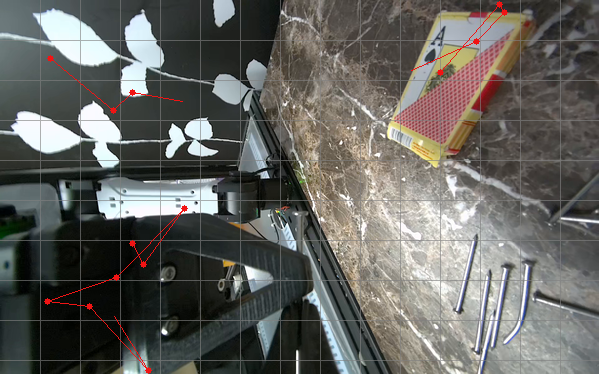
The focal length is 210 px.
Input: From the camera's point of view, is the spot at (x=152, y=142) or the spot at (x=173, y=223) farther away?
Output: the spot at (x=152, y=142)
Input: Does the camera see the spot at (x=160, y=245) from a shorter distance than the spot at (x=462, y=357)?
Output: yes
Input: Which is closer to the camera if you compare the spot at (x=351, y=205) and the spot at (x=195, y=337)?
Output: the spot at (x=195, y=337)
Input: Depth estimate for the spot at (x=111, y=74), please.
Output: about 45.4 centimeters
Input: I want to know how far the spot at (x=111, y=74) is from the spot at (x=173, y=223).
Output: about 56.0 centimeters
